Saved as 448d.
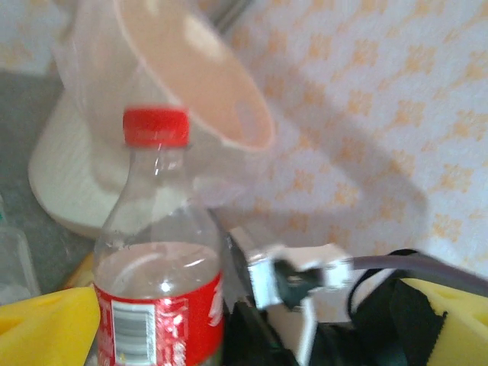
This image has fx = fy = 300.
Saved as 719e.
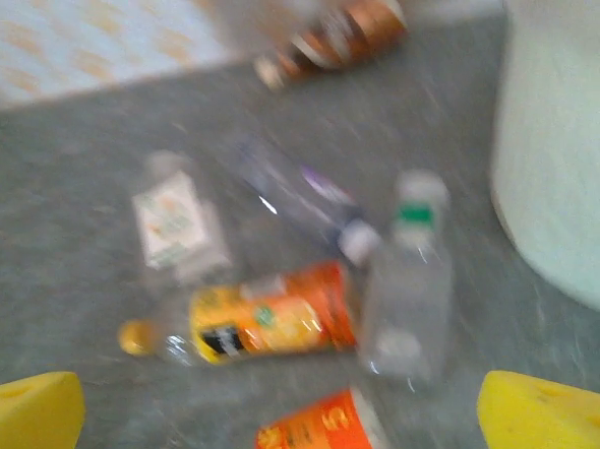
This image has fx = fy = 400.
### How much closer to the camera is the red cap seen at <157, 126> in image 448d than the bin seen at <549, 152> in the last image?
76mm

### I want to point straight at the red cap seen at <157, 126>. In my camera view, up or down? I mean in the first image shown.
Up

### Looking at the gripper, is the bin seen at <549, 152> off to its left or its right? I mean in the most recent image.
Right

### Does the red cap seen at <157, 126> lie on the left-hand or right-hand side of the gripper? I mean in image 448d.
Left

